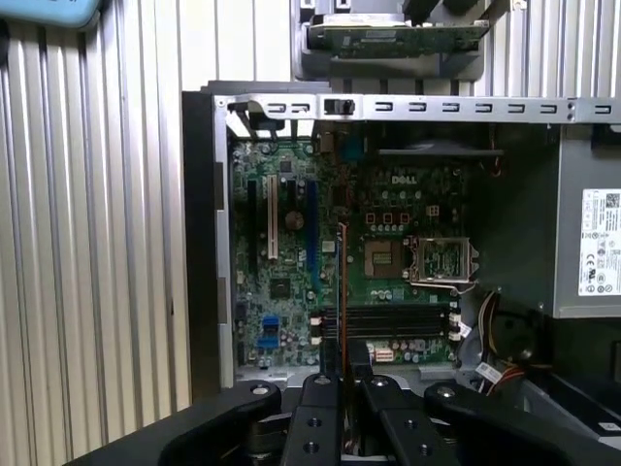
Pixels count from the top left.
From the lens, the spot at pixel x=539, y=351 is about 439 millimetres away.
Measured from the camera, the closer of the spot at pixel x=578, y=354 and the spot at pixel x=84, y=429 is the spot at pixel x=578, y=354.
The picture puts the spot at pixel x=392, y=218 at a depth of 410 millimetres.
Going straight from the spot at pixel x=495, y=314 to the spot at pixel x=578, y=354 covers 84 millimetres.
